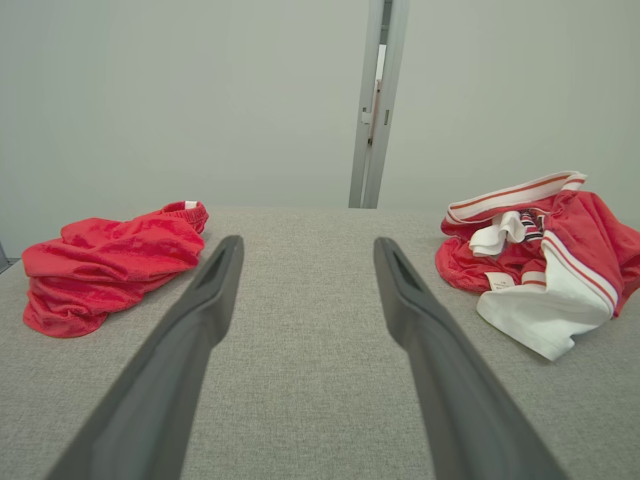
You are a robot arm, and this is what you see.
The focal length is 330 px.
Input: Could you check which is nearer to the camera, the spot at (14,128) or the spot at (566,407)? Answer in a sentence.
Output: In the comparison between the spot at (14,128) and the spot at (566,407), the closer to the camera is the spot at (566,407).
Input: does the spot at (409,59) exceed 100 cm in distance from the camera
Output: Nope.
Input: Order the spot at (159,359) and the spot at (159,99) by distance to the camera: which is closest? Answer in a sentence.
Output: Of the spot at (159,359) and the spot at (159,99), the camera is closer to the spot at (159,359).
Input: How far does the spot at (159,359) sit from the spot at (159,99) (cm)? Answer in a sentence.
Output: As the crow flies, the spot at (159,99) to the spot at (159,359) is 82.0 cm.
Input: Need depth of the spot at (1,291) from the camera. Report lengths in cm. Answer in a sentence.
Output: The camera is separated from the spot at (1,291) by 31.8 cm.
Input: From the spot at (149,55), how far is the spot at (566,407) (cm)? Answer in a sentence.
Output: The spot at (149,55) and the spot at (566,407) sit about 88.6 cm from each other.
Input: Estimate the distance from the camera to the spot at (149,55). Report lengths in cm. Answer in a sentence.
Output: In this image, the depth of the spot at (149,55) is roughly 67.6 cm.
